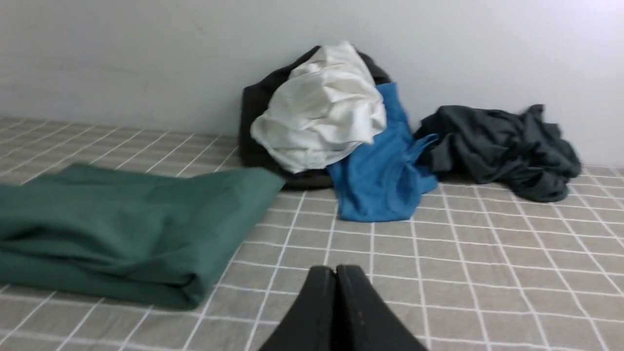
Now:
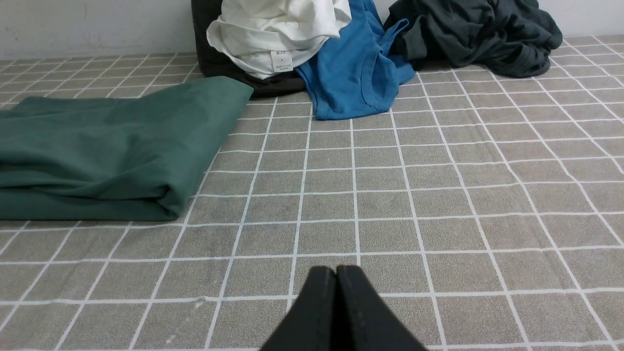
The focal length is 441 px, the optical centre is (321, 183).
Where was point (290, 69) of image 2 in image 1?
[322, 167]
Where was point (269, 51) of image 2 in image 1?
[305, 149]
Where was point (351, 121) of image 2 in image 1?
[373, 224]
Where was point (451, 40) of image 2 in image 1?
[476, 159]
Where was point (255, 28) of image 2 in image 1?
[297, 127]
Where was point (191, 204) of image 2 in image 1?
[211, 293]
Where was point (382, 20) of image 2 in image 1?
[413, 130]
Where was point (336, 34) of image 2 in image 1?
[369, 141]
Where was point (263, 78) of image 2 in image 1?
[295, 172]
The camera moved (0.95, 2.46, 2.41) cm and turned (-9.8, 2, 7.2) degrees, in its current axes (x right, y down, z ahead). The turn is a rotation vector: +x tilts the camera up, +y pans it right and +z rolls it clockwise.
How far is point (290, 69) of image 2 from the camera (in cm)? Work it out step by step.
Same point in image 1: (322, 167)
Lens distortion: small
Corrected for the turn = (322, 167) rotated by (9.8, -2, -7.2) degrees = (300, 91)
Shift in y = 91 - 69 = 22 px
Pixels from centre = 91 - 183 = -92 px
Depth = (focal length × move down - pixels from centre × move ahead) / shift = (441 × 2.46 - (-92) × 2.41) / 22 = (1084.86 - (-221.72)) / 22 = 1306.58 / 22 = 59.4 cm
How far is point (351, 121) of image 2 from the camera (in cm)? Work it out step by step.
Same point in image 1: (373, 224)
Lens distortion: small
Corrected for the turn = (373, 224) rotated by (9.8, -2, -7.2) degrees = (357, 143)
Shift in y = 143 - 121 = 22 px
Pixels from centre = 143 - 183 = -40 px
Depth = (focal length × move down - pixels from centre × move ahead) / shift = (441 × 2.46 - (-40) × 2.41) / 22 = (1084.86 - (-96.4)) / 22 = 1181.26 / 22 = 53.7 cm
